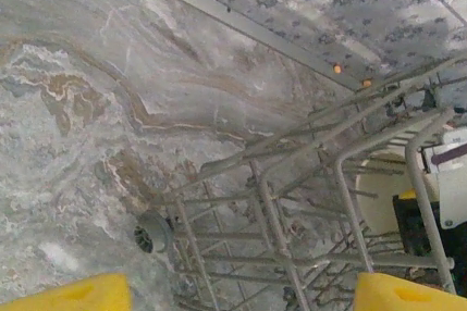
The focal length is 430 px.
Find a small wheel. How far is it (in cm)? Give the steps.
Pixel: (151, 233)
Edge pixels: (151, 210), (154, 251)
Apparent span = √((154 - 151)² + (251 - 210)²) = 41 px
Real span ≈ 3.1 cm
Distance = focal length × real span / apparent span = 430 × 3.1 / 41 = 32.5 cm
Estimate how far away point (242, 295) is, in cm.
41.6
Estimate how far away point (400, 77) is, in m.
0.645
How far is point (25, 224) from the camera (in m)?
0.298
